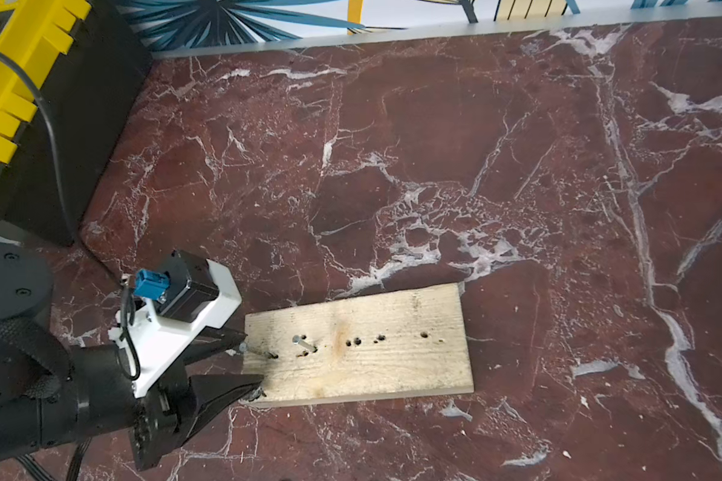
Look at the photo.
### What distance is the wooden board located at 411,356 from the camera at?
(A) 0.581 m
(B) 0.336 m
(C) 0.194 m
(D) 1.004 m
B

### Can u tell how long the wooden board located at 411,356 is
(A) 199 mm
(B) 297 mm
A

